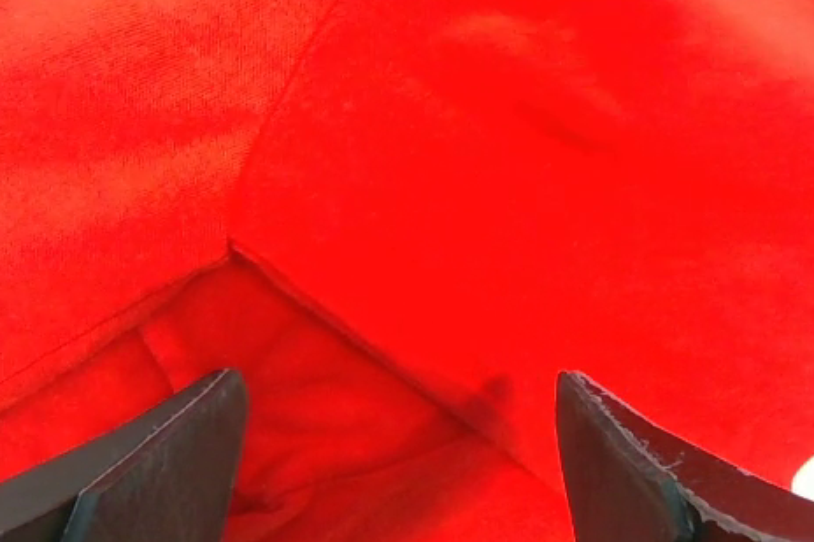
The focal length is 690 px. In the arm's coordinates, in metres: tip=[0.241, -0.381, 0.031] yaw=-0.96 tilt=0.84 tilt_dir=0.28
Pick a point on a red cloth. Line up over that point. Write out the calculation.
Red cloth: pixel (625, 114)
Where the gripper would land: (388, 380)
Error right in the picture ≈ 0.061 m
Error up in the picture ≈ 0.063 m
Picture right, in the arm's axes = (cos(yaw), sin(yaw)) = (cos(-0.96), sin(-0.96)) = (0.574, -0.819)
Picture up, in the arm's axes = (-sin(yaw), cos(yaw)) = (0.819, 0.574)
Move = error right × picture right + error up × picture up = 0.061 × (0.574, -0.819) + 0.063 × (0.819, 0.574) = (0.087, -0.014) m
Goal = tip + move = (0.241, -0.381) + (0.087, -0.014) = (0.328, -0.395) m
Distance to move = √(0.087² + (-0.014)²) = 0.088 m
Lined up before the move (within 0.02 m)? 0.088 ≥ 0.02, so no
